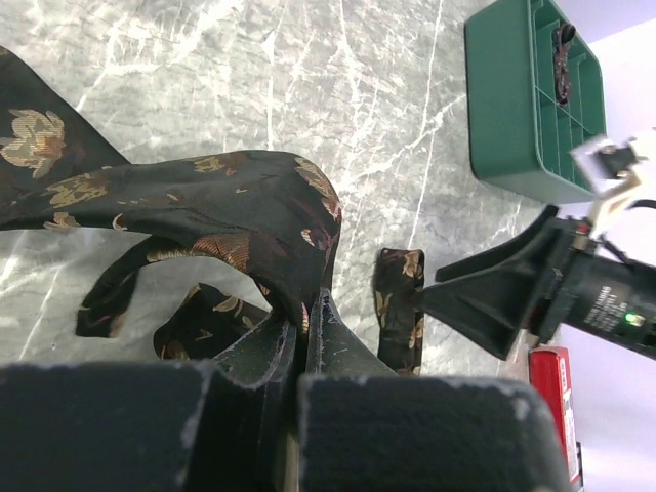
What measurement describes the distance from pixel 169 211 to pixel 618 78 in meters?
0.833

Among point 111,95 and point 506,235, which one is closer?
point 111,95

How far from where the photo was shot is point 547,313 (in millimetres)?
275

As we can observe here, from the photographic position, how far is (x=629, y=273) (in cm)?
27.0

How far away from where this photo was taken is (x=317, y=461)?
0.030 meters

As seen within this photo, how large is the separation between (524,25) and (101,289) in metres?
0.497

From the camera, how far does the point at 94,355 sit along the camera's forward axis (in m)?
0.212

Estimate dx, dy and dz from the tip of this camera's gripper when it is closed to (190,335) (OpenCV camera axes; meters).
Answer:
(-0.075, 0.034, 0.089)

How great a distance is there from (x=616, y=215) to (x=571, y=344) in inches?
21.22

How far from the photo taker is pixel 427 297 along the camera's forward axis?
1.007 feet

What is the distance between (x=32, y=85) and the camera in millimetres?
196

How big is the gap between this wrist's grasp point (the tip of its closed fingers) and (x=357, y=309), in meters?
0.203

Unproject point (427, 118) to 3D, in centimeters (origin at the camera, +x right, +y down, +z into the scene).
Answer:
(11.2, -14.4, 44.2)

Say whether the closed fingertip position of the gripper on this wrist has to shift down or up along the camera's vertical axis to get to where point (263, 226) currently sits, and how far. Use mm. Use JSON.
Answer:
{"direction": "up", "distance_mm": 25}

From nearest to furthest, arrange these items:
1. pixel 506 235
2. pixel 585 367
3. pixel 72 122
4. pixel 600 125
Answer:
1. pixel 72 122
2. pixel 506 235
3. pixel 600 125
4. pixel 585 367

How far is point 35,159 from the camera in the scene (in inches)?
7.47

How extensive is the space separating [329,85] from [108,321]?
251mm

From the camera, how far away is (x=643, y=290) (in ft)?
0.862

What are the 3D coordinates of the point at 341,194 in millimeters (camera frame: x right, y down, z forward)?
(13, -46, 344)

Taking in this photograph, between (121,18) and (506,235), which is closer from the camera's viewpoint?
(121,18)

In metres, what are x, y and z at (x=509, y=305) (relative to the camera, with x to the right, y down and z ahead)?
(0.127, 0.040, 0.276)

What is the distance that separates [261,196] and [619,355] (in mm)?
751

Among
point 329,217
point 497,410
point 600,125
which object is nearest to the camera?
point 497,410

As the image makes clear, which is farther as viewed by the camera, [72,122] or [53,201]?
[72,122]

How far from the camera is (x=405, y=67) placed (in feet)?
1.377

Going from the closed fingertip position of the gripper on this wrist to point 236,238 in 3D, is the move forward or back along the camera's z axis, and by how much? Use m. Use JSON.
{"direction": "back", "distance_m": 0.032}

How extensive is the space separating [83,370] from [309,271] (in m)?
0.096
